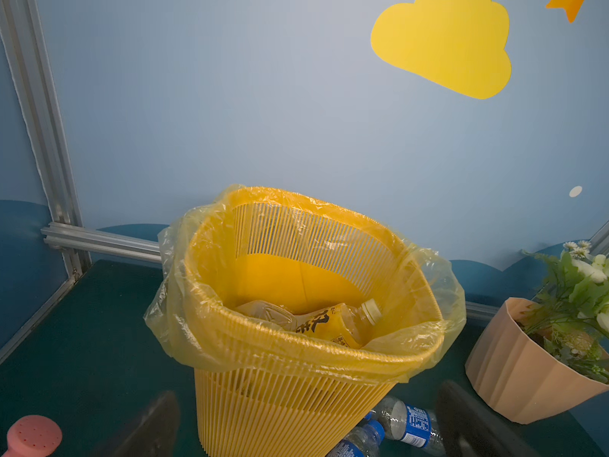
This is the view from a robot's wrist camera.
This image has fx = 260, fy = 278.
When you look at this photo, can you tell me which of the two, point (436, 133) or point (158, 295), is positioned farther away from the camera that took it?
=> point (436, 133)
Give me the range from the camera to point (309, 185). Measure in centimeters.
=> 50.4
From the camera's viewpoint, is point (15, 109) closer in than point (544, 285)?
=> yes
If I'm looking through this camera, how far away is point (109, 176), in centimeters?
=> 46.4
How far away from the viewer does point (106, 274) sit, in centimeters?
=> 52.3
